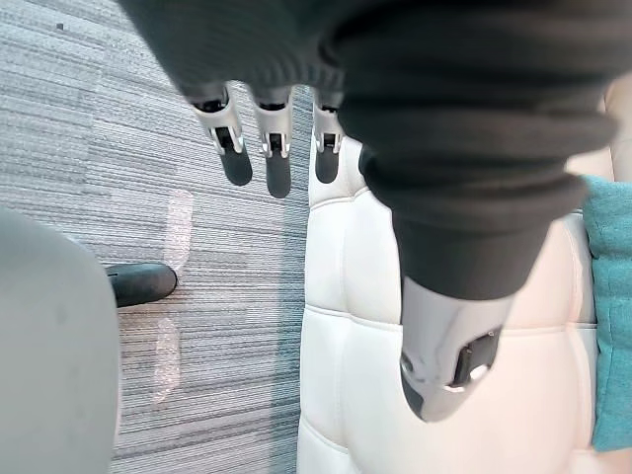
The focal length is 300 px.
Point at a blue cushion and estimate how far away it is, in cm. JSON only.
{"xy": [614, 297], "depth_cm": 41.5}
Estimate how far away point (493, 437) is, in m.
0.298
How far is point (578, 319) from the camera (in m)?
0.382
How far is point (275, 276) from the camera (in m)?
0.620
